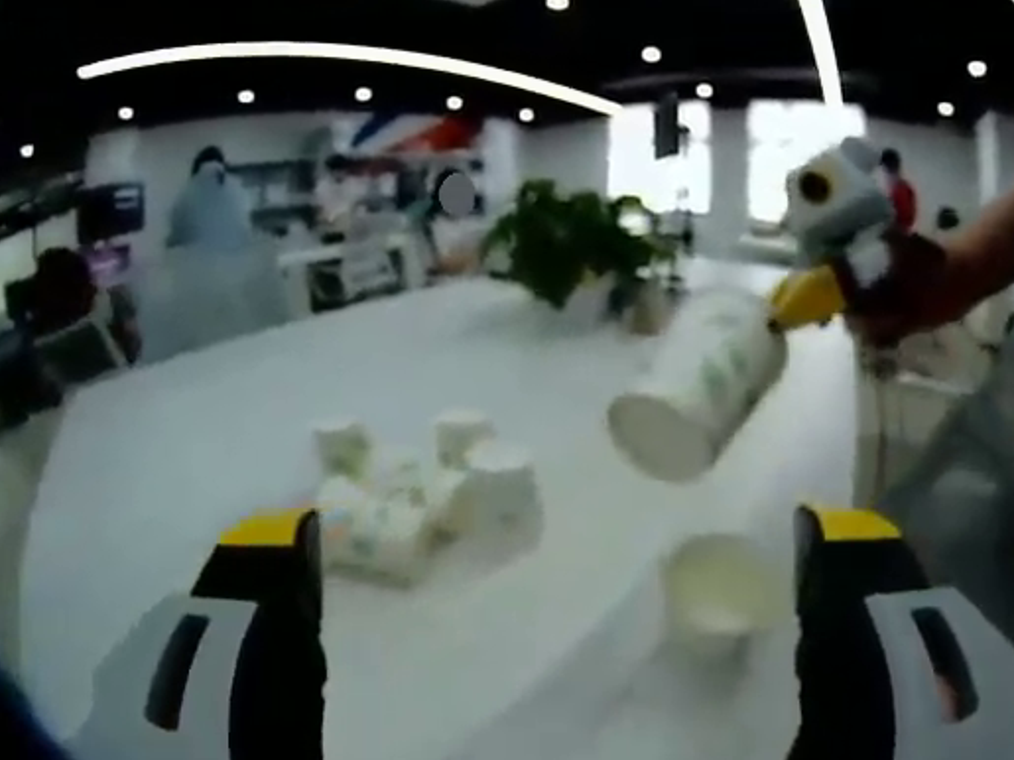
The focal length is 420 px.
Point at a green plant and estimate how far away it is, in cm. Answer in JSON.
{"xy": [558, 239], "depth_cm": 73.7}
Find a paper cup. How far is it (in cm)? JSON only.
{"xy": [715, 363], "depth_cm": 17.0}
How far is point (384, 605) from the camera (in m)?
0.243
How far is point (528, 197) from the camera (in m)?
0.834
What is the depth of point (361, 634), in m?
0.214
